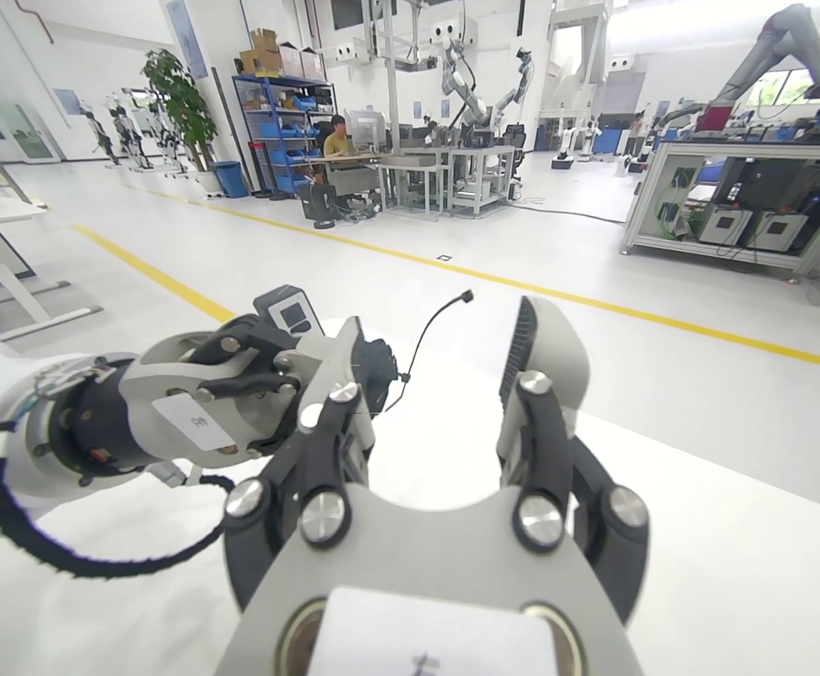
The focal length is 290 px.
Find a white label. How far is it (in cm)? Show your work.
Pixel: (177, 409)
Edges: (166, 396), (222, 447)
Span in pixels = sqrt((222 - 166)**2 + (447 - 396)**2) = 76 px
Real span ~ 3.8 cm
Distance = focal length * real span / span in pixels = 290 * 3.8 / 76 = 14.5 cm
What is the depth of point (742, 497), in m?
0.329
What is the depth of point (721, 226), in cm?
232.1
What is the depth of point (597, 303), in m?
1.984
